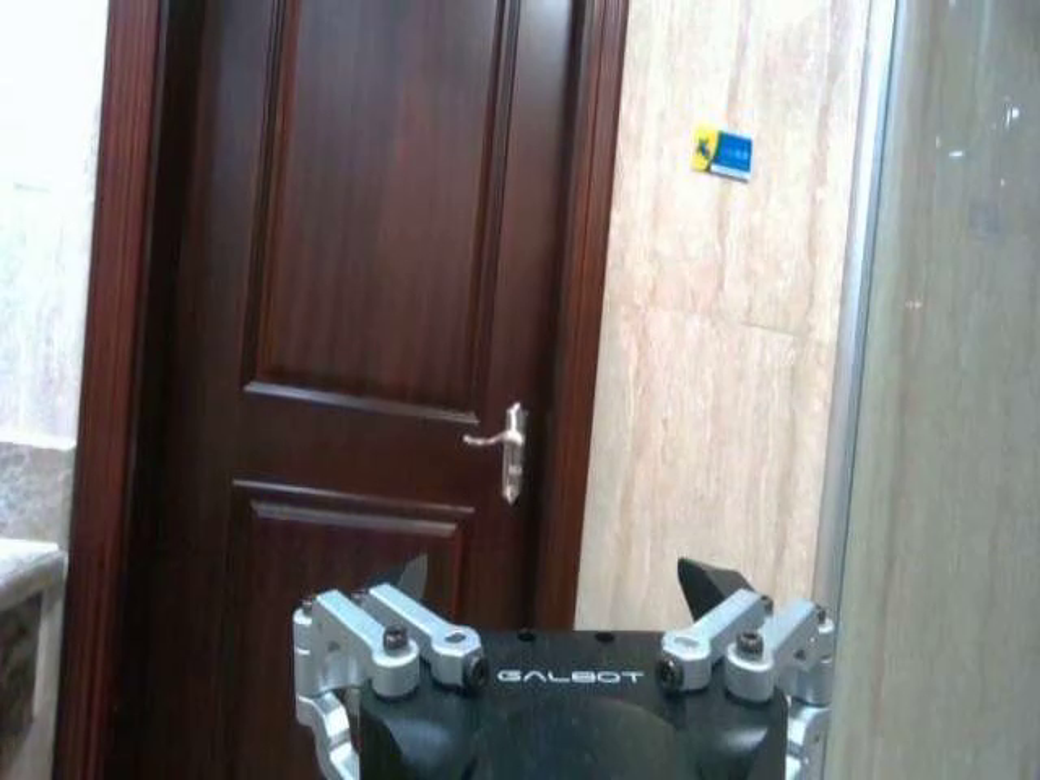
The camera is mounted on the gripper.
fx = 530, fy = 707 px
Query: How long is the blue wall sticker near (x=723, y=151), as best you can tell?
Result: ~12.2 cm
